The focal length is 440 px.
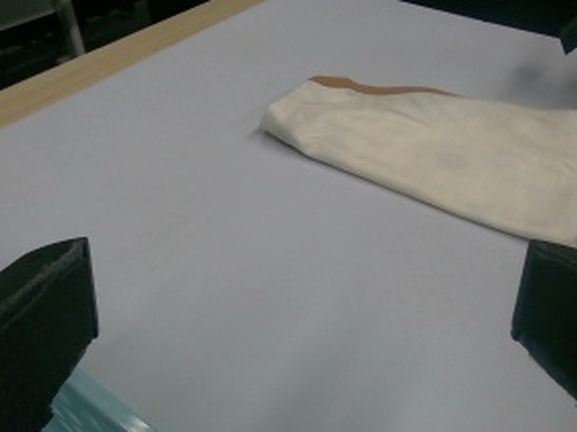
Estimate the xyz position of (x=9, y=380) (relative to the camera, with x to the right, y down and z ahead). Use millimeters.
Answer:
(-39, 23, 58)

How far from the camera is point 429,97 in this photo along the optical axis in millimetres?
384

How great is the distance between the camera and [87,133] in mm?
346

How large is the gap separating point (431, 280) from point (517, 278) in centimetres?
5.3

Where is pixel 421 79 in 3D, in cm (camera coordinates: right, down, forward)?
(12.9, -13.3, 43.6)

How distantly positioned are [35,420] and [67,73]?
0.474 m

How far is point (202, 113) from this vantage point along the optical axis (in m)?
0.374

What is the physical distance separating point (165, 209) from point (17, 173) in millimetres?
120

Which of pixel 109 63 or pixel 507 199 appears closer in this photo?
pixel 507 199

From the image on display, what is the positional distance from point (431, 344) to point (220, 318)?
0.112 metres

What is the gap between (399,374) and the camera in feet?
0.714

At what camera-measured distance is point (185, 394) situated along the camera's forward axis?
20.3 cm

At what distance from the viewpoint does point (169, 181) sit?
12.17 inches

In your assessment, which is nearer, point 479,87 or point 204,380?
point 204,380

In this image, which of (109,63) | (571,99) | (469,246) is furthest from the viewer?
(109,63)

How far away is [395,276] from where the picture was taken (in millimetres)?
261

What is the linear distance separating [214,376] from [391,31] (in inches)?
17.71

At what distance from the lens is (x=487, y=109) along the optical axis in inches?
14.69

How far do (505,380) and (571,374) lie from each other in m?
0.164

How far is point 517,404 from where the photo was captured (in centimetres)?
21.1

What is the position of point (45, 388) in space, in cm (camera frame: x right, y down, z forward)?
(-3.9, 2.8, 6.7)

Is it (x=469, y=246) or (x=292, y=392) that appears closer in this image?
(x=292, y=392)

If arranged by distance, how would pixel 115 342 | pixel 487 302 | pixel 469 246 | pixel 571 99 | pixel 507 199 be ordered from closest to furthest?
1. pixel 115 342
2. pixel 487 302
3. pixel 469 246
4. pixel 507 199
5. pixel 571 99
